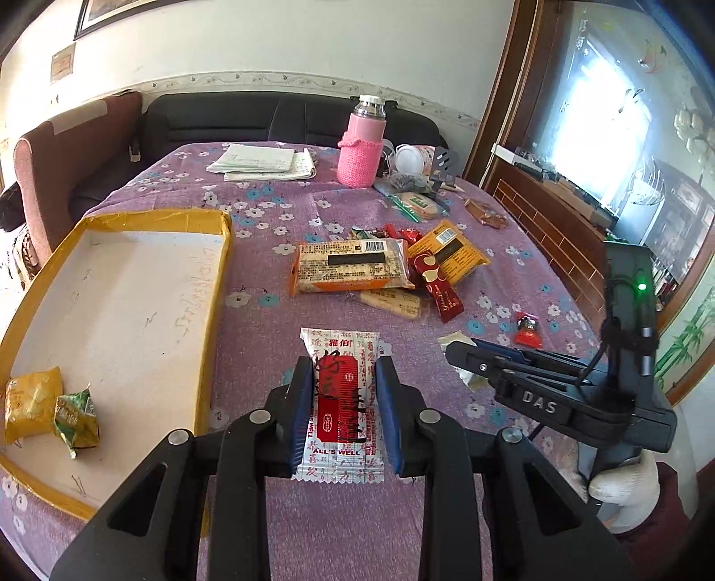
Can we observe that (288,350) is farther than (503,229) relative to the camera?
No

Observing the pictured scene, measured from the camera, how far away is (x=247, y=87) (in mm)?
1250

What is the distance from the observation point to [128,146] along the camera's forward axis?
1055mm

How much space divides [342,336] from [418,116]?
1748mm

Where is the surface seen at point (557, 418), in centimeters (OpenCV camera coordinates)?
(10.2, 6.0, 9.1)

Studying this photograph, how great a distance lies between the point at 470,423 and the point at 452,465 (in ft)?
0.60

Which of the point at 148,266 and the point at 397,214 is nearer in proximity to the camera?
the point at 148,266

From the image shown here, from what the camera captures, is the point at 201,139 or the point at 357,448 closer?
the point at 357,448

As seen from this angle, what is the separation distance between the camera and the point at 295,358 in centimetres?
22.3

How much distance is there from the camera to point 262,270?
0.962ft

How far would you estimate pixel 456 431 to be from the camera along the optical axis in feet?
0.22

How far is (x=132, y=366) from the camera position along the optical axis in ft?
0.56

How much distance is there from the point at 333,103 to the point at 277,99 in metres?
0.31

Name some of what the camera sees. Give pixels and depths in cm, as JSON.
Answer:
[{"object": "purple flowered tablecloth", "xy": [277, 196], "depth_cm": 41.6}, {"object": "white-and-red printed snack packet", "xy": [341, 397], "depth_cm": 10.9}]

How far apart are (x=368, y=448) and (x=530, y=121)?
1.74 meters

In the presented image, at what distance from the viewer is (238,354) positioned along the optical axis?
213mm

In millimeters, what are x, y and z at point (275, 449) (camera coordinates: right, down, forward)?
(-19, 45, 68)

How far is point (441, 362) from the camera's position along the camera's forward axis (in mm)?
249
